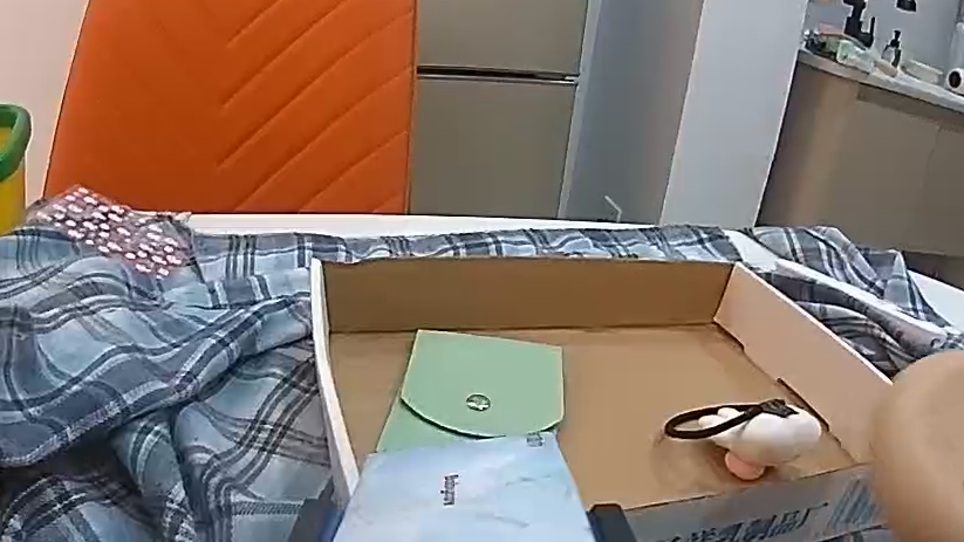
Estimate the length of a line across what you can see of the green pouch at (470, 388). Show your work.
True span ~ 7.2 cm
Edges: (401, 391), (562, 385)
Span in pixels = sqrt((562 - 401)**2 + (391 - 385)**2) = 161 px
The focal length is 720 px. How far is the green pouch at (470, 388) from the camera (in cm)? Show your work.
Distance from the camera = focal length * true span / span in pixels = 720 * 7.2 / 161 = 32.2 cm
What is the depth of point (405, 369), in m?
0.33
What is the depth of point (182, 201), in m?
0.66
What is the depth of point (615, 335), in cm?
38.5
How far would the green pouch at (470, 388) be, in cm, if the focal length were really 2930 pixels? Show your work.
Distance from the camera = focal length * true span / span in pixels = 2930 * 7.2 / 161 = 131.0 cm
